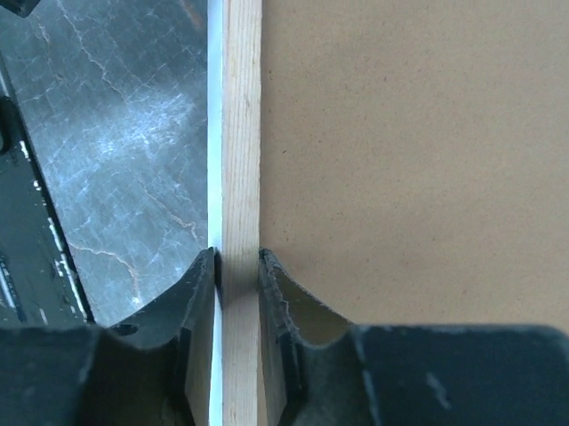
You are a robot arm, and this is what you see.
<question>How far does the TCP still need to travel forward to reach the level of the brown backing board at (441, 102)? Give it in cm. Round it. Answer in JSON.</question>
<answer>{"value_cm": 9}</answer>
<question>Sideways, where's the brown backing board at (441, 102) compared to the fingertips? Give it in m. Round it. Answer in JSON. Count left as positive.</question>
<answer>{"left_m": -0.11}</answer>
